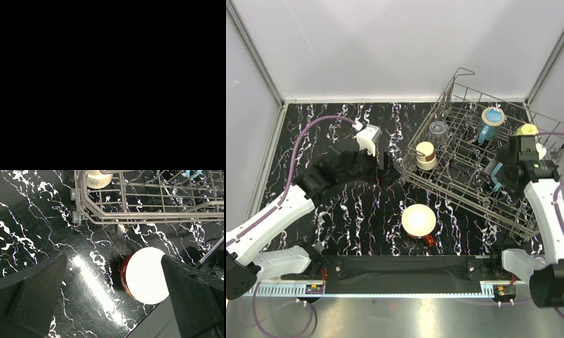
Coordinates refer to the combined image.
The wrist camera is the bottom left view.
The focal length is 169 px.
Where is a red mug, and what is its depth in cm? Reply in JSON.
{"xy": [145, 275], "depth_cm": 33.0}
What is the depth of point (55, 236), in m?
0.362
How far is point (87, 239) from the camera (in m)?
0.386
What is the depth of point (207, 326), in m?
0.076
